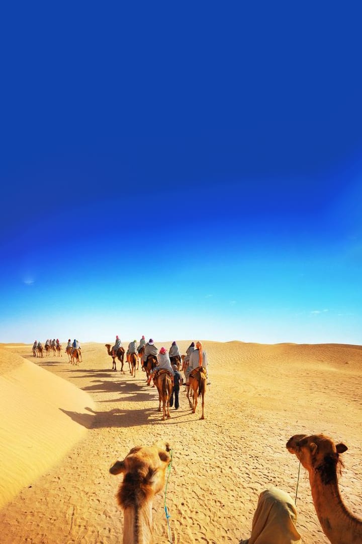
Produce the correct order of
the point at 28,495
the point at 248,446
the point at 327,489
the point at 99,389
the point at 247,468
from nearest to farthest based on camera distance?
the point at 327,489
the point at 28,495
the point at 247,468
the point at 248,446
the point at 99,389

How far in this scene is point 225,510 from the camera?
16.8 ft

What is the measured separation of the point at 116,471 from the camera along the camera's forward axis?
204 centimetres

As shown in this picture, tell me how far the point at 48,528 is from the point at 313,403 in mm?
13482

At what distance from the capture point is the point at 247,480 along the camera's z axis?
6125 mm

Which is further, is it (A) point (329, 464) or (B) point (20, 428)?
(B) point (20, 428)

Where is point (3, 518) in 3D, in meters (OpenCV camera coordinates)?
(-3.07, 4.27, 4.83)

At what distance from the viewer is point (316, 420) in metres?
11.2

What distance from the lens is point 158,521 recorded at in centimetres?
478

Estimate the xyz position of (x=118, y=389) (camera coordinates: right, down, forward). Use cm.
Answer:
(-369, 695, 1655)

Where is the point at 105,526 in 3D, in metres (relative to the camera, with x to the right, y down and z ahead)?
(-1.27, 4.25, 4.67)

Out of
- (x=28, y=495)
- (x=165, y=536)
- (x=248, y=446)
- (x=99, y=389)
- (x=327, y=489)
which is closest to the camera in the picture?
(x=327, y=489)

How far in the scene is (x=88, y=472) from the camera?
6418 mm

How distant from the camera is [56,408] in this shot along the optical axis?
9797 millimetres

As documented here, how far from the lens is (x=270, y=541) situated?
8.77 feet

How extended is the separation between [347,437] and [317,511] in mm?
7826

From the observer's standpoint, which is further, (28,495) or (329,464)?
(28,495)

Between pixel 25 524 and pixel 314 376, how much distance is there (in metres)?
23.9

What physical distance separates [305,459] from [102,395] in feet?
43.8

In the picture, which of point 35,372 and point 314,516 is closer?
point 314,516

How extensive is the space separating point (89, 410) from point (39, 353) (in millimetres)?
36999

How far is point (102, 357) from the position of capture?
1464 inches

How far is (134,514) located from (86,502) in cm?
486
